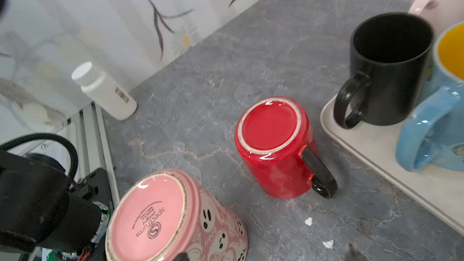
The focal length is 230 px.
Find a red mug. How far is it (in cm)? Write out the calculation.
Position in the image: (274, 141)
Opposite edges: (258, 101), (299, 195)
Apparent span = sqrt((299 - 258)^2 + (195 - 101)^2) = 103 px
Physical span: about 11.4 cm
Distance from the camera = focal length * physical span / apparent span = 230 * 11.4 / 103 = 25.5 cm
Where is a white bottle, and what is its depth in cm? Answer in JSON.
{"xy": [101, 88], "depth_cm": 42.7}
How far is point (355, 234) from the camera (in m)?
0.248
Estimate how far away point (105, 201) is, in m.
0.364
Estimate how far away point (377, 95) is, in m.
0.261
